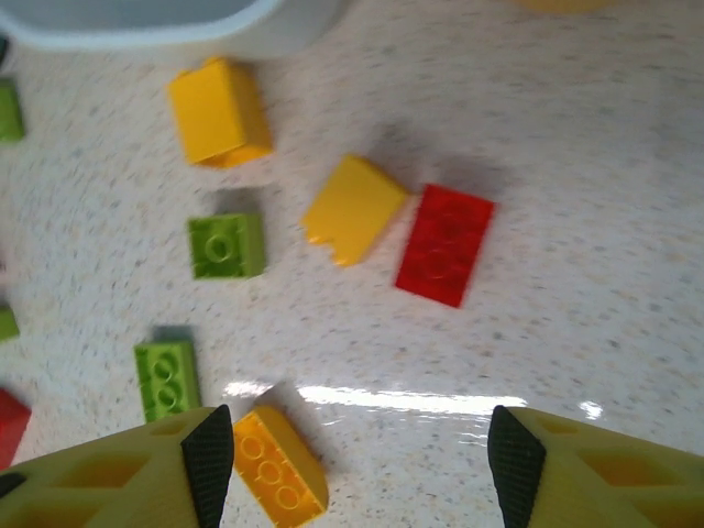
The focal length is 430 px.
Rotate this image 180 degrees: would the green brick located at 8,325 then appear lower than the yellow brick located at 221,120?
No.
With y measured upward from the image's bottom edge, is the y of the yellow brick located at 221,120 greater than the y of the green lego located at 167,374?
Yes.
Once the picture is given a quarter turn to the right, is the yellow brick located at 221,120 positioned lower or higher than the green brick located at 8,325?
Lower.
